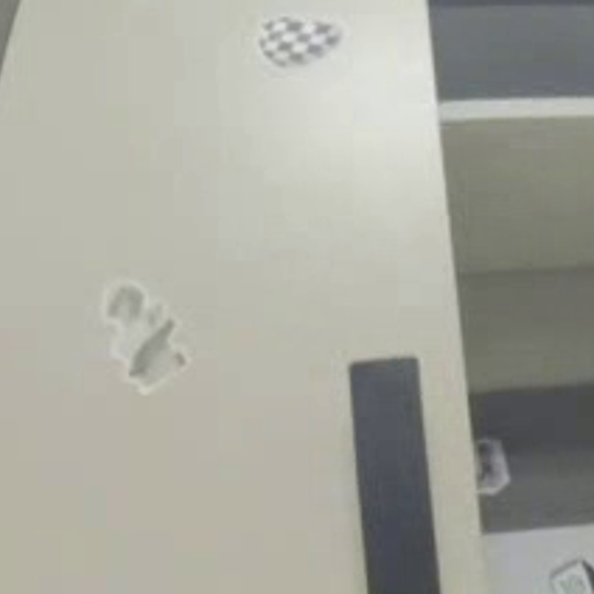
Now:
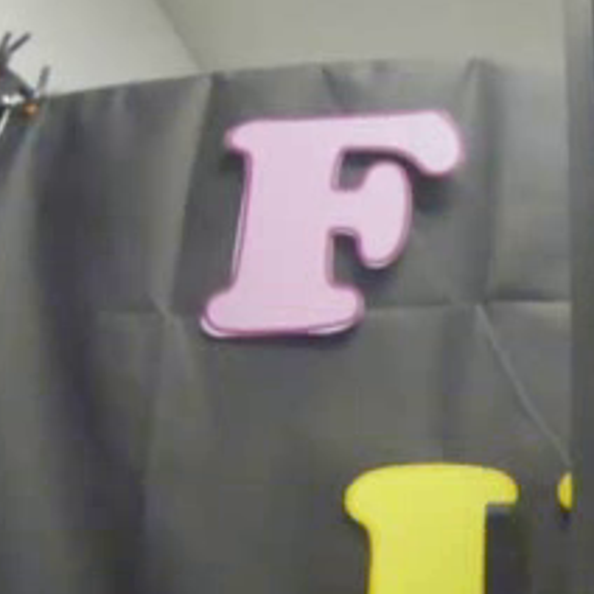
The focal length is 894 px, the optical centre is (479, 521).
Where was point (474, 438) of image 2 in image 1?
hidden
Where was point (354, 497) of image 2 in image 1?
out of view
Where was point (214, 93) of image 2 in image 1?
out of view
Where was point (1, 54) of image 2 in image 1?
out of view
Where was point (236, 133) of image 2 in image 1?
out of view
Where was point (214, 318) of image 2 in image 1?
out of view
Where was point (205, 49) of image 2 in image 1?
out of view
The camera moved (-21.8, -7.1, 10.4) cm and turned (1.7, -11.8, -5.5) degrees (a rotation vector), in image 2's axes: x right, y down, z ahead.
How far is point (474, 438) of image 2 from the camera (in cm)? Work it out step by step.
In image 1: hidden, so can't triangulate
Estimated depth ≈ 86.0 cm
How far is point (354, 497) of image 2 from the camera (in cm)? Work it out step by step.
In image 1: out of view, so can't triangulate
Estimated depth ≈ 84.7 cm
